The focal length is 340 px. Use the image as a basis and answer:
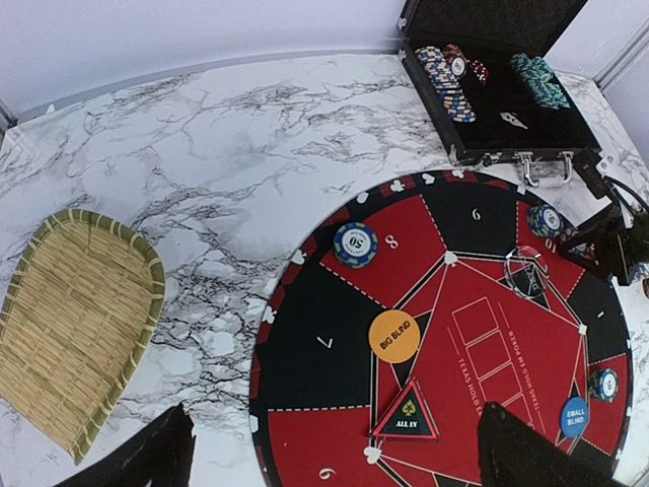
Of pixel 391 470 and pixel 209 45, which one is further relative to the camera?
pixel 209 45

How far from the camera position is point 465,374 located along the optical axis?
29.7 cm

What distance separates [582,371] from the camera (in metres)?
0.314

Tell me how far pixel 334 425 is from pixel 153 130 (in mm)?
363

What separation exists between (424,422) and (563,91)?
1.814ft

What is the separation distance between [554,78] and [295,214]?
20.13 inches

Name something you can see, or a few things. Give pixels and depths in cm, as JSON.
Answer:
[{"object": "orange disc", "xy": [393, 335], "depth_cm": 30.1}, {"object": "blue disc", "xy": [574, 416], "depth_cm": 29.0}, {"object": "bamboo tray", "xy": [71, 325], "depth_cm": 25.4}]

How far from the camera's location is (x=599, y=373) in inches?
11.82

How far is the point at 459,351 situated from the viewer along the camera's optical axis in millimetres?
305

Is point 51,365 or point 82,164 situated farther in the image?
point 82,164

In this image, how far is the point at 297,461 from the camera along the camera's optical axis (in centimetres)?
25.2

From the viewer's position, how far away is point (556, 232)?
34.7cm

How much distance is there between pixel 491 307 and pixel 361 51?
38.2 centimetres

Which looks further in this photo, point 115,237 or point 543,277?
point 543,277

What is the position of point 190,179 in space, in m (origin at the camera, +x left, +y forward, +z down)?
(0.145, 0.329, -0.074)

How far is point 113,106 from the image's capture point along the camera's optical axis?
0.348 metres

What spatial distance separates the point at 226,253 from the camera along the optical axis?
0.309m

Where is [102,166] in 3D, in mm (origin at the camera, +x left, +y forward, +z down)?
(256, 319, -94)
